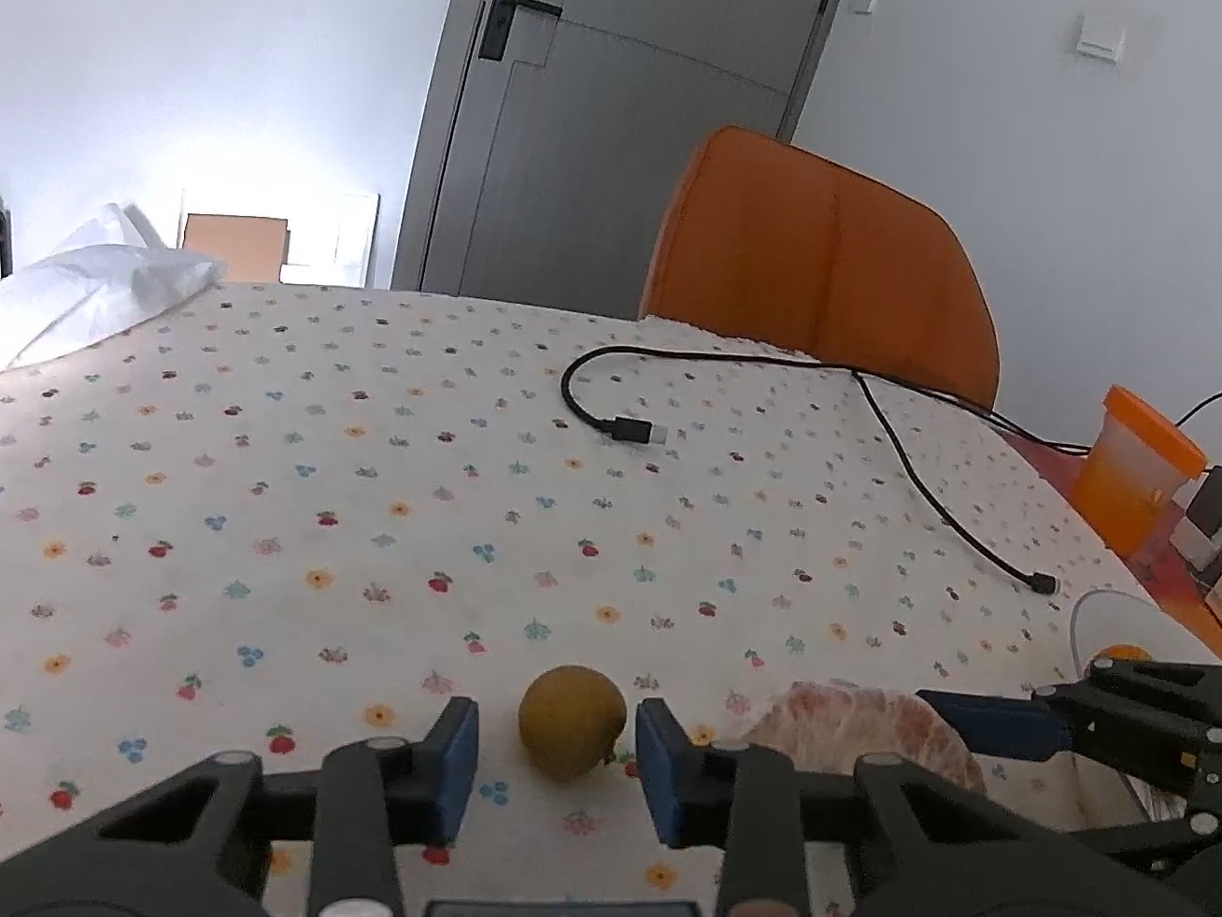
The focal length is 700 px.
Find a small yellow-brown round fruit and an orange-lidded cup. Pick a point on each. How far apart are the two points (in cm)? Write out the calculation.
Small yellow-brown round fruit: at (572, 735), depth ≈ 15.7 cm
Orange-lidded cup: at (1130, 468), depth ≈ 37.9 cm
Difference in the image plane ≈ 42.6 cm
Depth difference = 37.9 - 15.7 = 22.2 cm
Total distance = sqrt(difference in the image plane^2 + depth difference^2) = sqrt(42.6^2 + 22.2^2) = 48.0 cm
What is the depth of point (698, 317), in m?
0.596
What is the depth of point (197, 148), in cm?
117.8
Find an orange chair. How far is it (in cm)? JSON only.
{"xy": [822, 263], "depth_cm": 67.2}
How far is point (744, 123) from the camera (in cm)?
142.9
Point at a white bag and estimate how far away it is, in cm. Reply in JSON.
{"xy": [75, 300], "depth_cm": 24.3}
